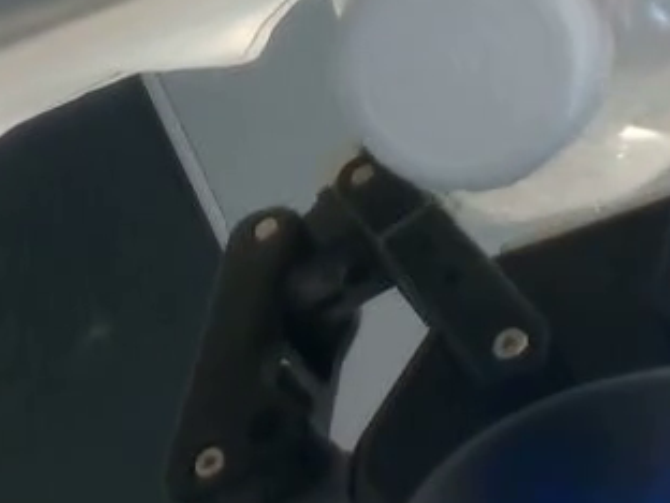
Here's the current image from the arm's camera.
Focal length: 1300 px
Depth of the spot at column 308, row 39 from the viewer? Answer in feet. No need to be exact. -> 4
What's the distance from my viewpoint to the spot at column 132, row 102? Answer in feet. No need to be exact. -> 4
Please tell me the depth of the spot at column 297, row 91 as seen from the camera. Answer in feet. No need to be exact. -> 4
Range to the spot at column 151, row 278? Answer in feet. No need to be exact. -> 4
